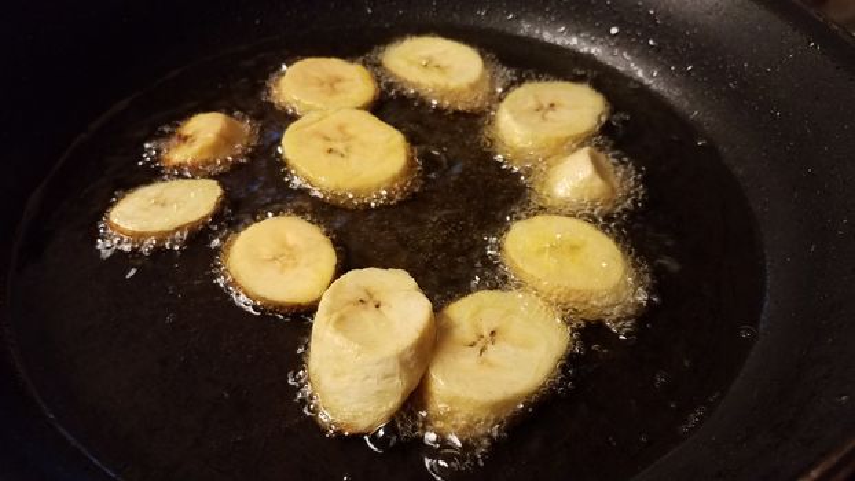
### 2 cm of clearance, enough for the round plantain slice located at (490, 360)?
No.

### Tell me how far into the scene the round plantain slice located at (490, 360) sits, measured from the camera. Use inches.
Approximately 11.7 in.

